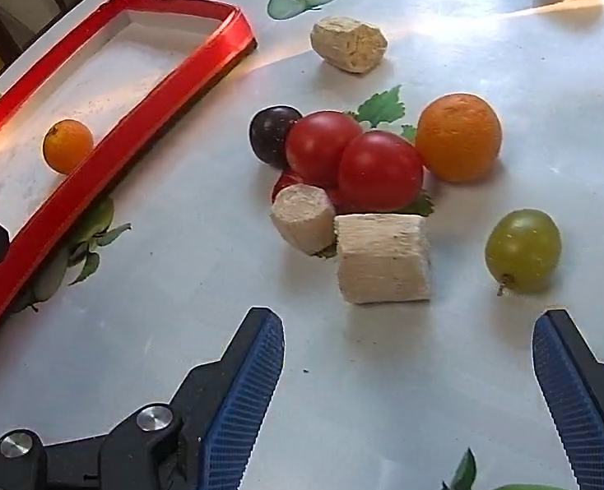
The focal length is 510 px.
Would you say the surface at x=257, y=183 is behind the surface at x=274, y=16, depth-wise, from the camera's view? Format: JSON

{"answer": false}

Would you say the surface at x=456, y=293 is behind the surface at x=81, y=252, depth-wise, from the camera's view? Format: JSON

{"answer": false}

Would you say the surface at x=201, y=469 is behind the surface at x=482, y=127, depth-wise, from the camera's view? Format: JSON

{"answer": false}

How far away does the surface at x=524, y=315 sit from the point where this was shot (m)? Format: JSON

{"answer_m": 0.158}

